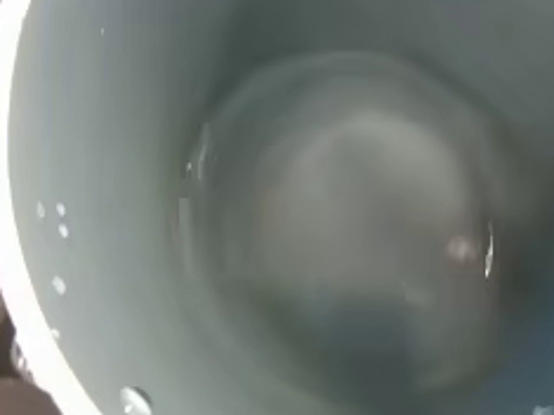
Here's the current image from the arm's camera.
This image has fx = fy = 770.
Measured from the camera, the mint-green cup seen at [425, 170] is 157 millimeters away.
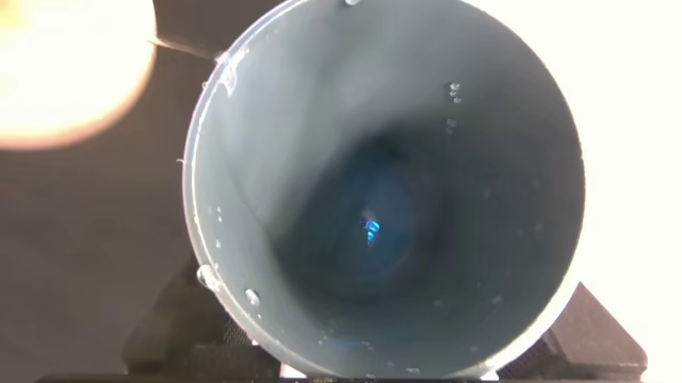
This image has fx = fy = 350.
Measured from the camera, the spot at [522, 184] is 82 millimeters away.
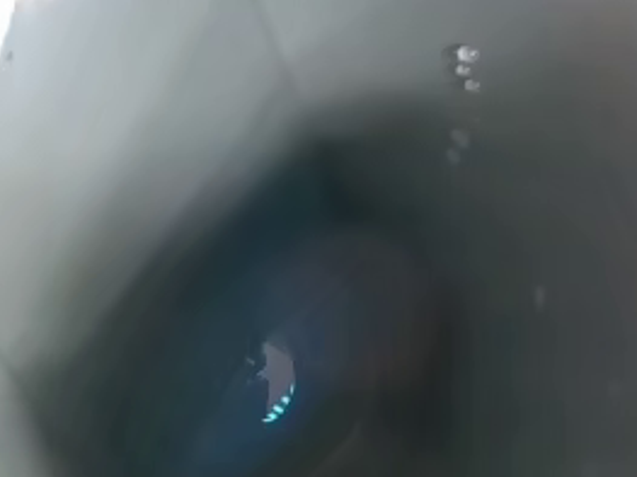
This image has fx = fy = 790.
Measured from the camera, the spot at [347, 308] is 143 millimeters away.
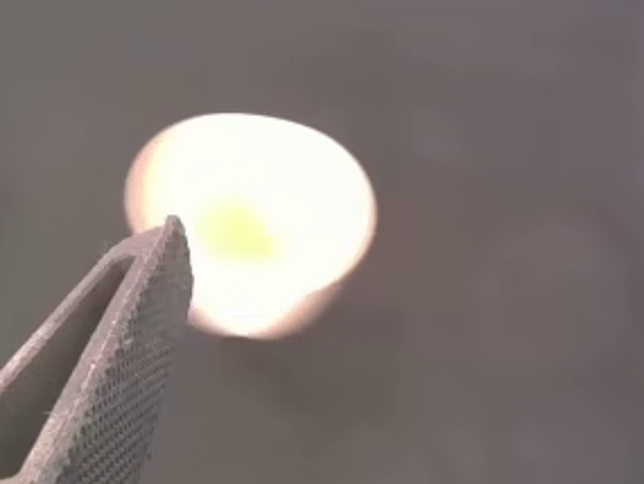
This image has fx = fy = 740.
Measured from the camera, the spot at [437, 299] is 406 millimeters away.
